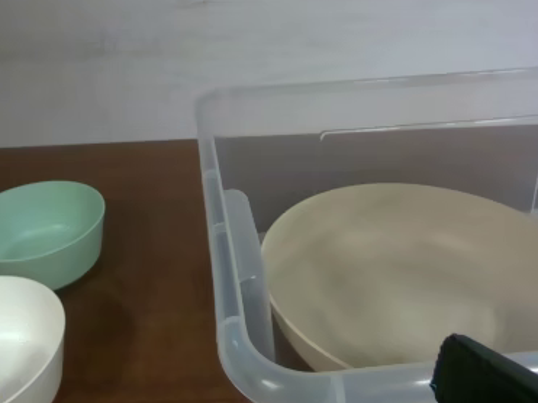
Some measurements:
Query: Relative to my fingertips, how far to the side is the container at <515, 136>?
(1) 247 mm right
(2) 247 mm left
Result: (1) 247 mm right
Query: Say whether the white bowl at <0, 310> is less than 500 mm from the pincer tips.
(1) Yes
(2) No
Result: (1) Yes
Query: what sideways move puts the gripper in line with the mint green bowl at <29, 234>?
(1) 172 mm left
(2) 172 mm right
Result: (1) 172 mm left
